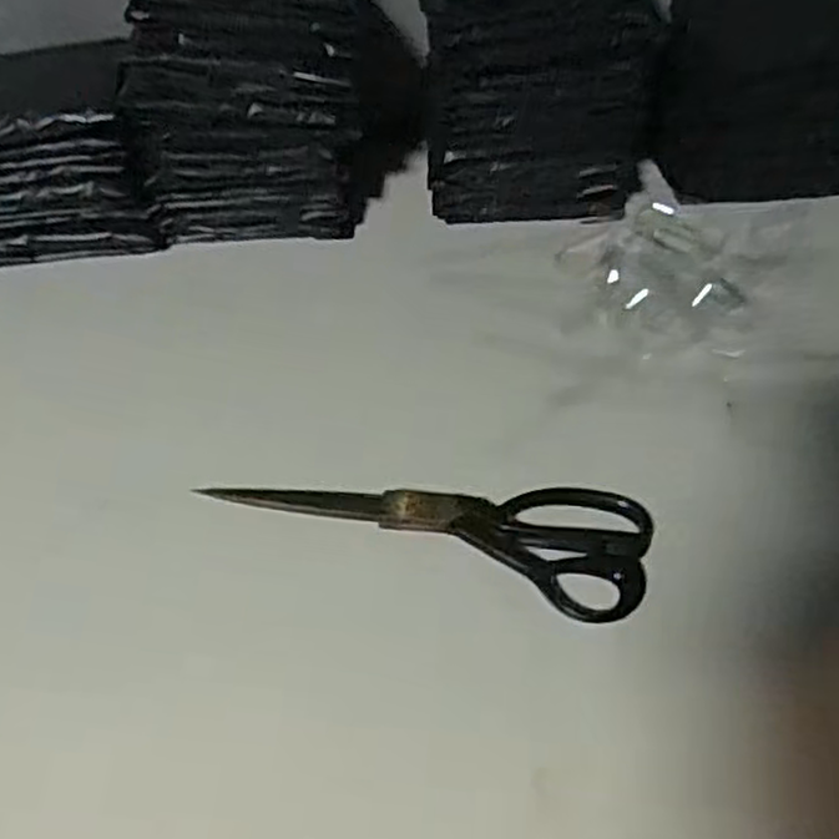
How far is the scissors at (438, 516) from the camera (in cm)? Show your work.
Edge pixels: (201, 489), (608, 624)
Physical span parallel to the image plane ≈ 24.0 cm
Span in the image = sqrt((608 - 201)^2 + (624 - 489)^2) = 429 px
Focal length ≈ 900 px
Depth = focal length * physical span / span in the image = 900 * 24.0 / 429 = 50.3 cm
